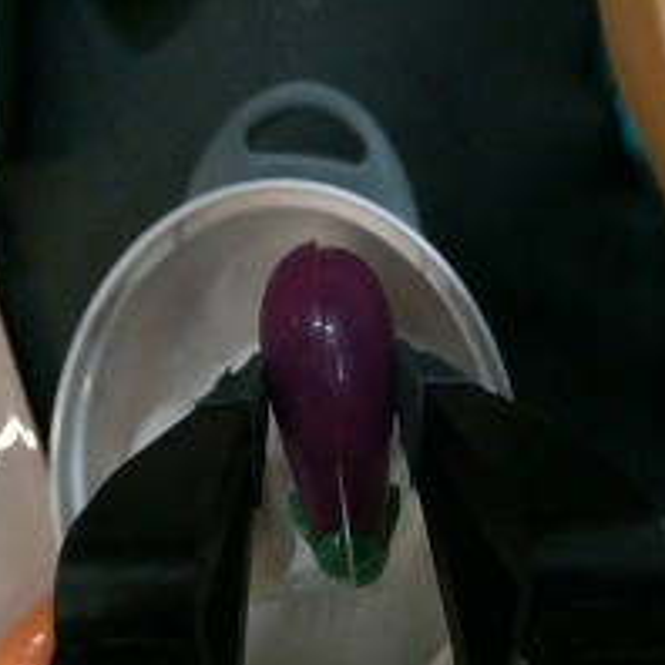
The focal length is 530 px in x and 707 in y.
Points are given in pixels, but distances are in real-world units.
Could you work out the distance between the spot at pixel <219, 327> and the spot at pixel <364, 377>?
about 5.2 centimeters

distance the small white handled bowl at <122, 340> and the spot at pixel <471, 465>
about 9.2 centimeters

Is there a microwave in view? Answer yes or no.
no

